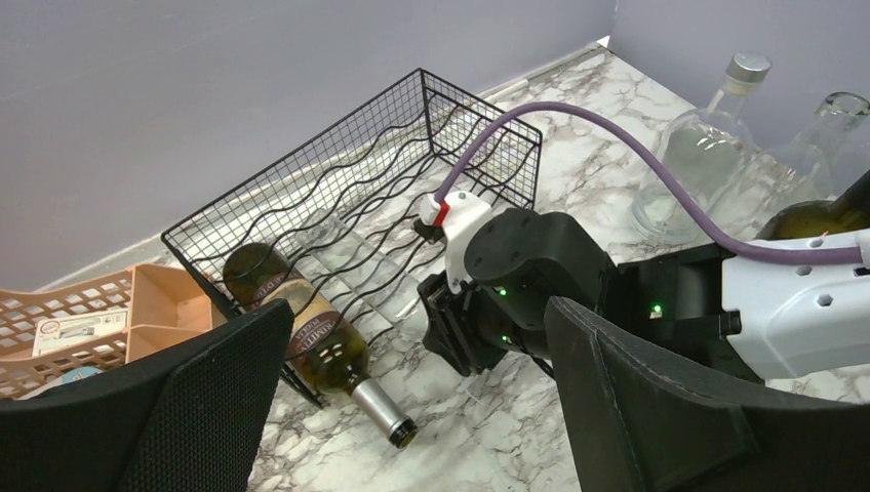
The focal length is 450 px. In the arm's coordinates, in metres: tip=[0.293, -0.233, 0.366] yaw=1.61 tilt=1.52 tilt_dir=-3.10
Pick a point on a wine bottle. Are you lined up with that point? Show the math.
Wine bottle: at (817, 217)
Going straight down, the gripper lands at: (449, 490)
Offset right in the picture ≈ 0.286 m
Offset up in the picture ≈ 0.142 m
Picture right, in the arm's axes = (cos(yaw), sin(yaw)) = (cos(1.61), sin(1.61)) = (-0.039, 0.999)
Picture up, in the arm's axes = (-sin(yaw), cos(yaw)) = (-0.999, -0.039)
Move = offset right × picture right + offset up × picture up = 0.286 × (-0.039, 0.999) + 0.142 × (-0.999, -0.039) = (-0.153, 0.280) m
Goal = tip + move = (0.293, -0.233) + (-0.153, 0.280) = (0.140, 0.047) m
Distance to move = √((-0.153)² + 0.280²) = 0.319 m
Lined up (within 0.02 m)? 0.319 ≥ 0.02, so no
